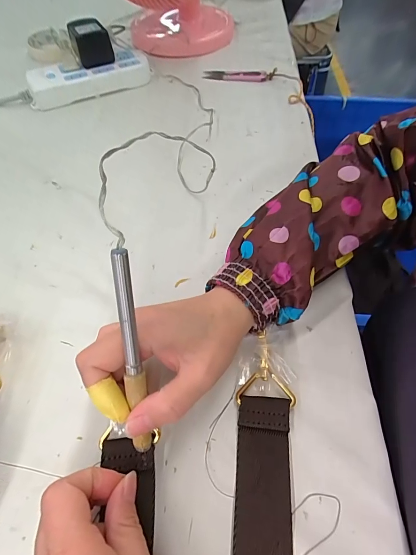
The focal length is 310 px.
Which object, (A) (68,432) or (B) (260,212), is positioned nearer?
(A) (68,432)

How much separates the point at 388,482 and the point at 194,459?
127 mm

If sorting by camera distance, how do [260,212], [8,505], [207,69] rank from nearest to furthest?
[8,505], [260,212], [207,69]

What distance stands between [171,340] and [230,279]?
0.070 meters

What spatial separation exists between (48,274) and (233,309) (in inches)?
7.51

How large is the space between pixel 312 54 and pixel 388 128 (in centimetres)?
122.1

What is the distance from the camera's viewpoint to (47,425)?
228 millimetres

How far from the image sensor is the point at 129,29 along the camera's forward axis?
585mm

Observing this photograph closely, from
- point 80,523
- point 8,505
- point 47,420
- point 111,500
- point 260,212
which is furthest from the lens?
point 260,212

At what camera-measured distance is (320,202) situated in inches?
9.97

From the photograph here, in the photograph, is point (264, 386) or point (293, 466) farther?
point (264, 386)

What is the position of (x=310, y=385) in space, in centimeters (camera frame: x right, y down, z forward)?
(7.8, 8.2, 23.6)

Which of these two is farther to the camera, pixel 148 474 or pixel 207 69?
pixel 207 69

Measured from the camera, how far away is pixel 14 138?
41.8cm

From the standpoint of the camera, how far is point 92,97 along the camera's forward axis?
0.485 metres

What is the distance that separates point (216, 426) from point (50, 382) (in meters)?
0.134

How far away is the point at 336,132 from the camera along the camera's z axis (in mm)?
1033

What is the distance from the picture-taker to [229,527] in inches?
7.46

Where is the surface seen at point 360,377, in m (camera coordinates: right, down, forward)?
(0.118, 0.077, 0.238)

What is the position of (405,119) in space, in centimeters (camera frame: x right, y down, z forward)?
(16.1, -12.9, 25.3)

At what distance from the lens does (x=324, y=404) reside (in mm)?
229

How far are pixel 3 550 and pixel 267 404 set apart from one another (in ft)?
0.615

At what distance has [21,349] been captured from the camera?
0.849 feet
